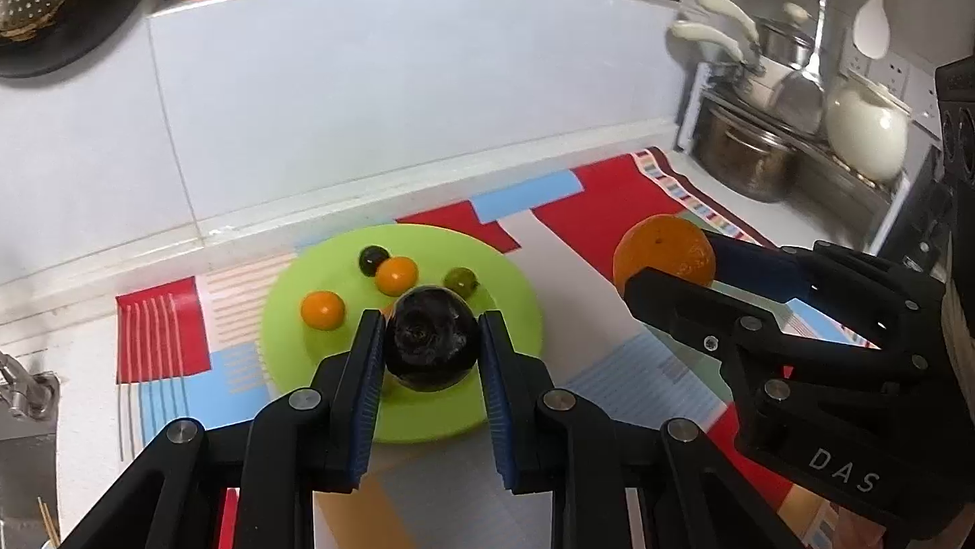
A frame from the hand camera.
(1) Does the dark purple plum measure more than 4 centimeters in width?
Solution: No.
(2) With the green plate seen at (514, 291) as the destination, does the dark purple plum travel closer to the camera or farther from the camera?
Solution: farther
